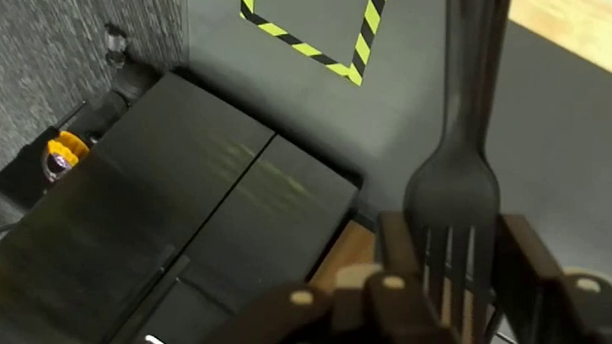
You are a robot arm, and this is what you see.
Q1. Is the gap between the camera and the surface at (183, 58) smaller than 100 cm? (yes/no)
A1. No.

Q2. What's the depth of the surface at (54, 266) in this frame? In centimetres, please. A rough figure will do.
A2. 193 cm.

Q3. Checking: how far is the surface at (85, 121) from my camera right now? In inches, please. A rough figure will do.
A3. 101 in.

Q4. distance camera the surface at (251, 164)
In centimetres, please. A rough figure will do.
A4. 230 cm.

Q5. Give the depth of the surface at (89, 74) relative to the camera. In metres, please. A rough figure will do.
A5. 3.10 m.

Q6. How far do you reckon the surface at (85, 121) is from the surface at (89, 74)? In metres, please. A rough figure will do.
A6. 0.61 m.

